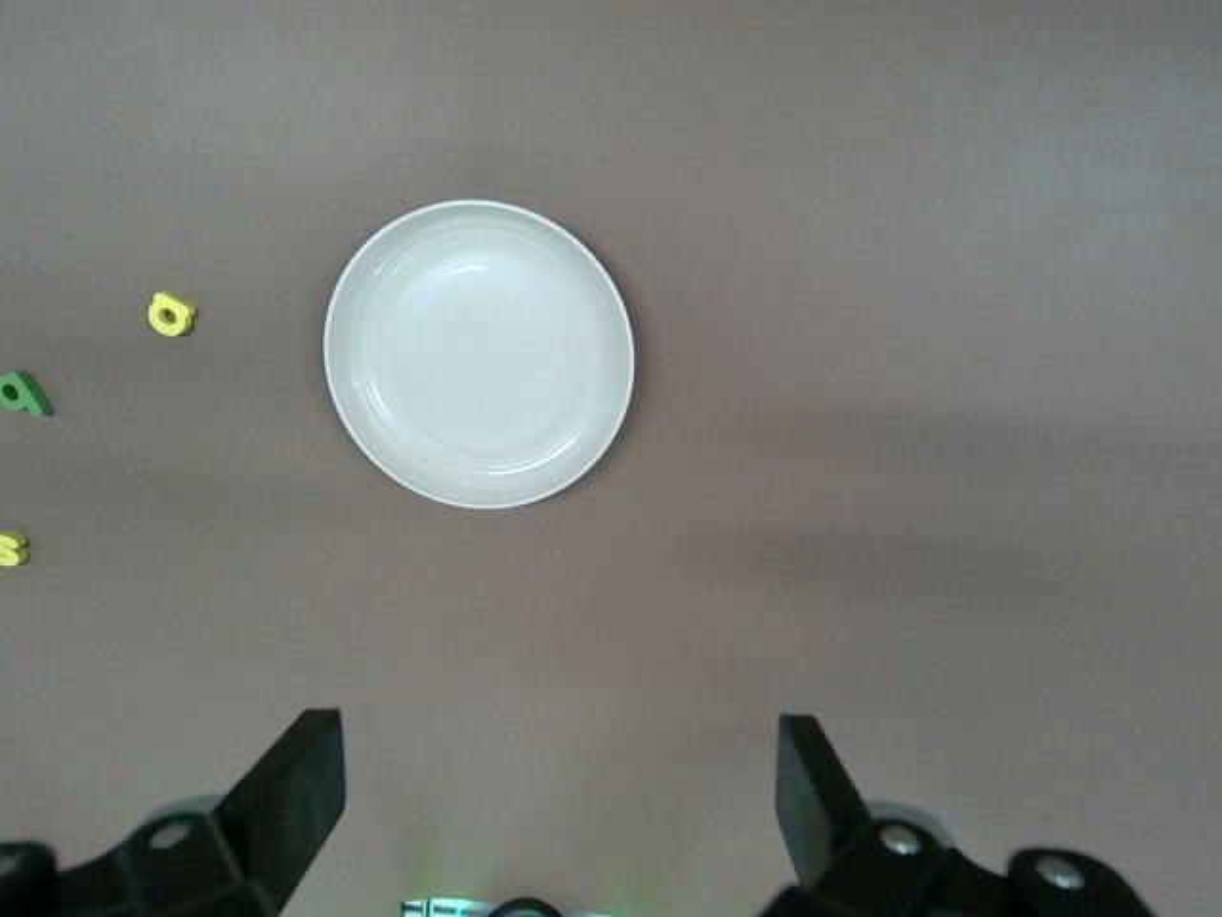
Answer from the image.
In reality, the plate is 19.7 centimeters wide.
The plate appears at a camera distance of 48.8 centimeters.
